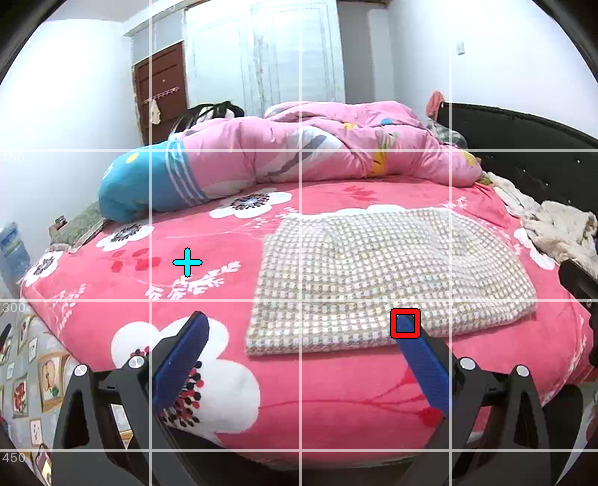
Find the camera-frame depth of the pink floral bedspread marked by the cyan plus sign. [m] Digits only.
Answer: 0.429
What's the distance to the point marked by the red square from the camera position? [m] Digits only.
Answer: 0.099
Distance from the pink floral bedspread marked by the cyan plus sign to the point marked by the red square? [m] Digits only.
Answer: 0.431
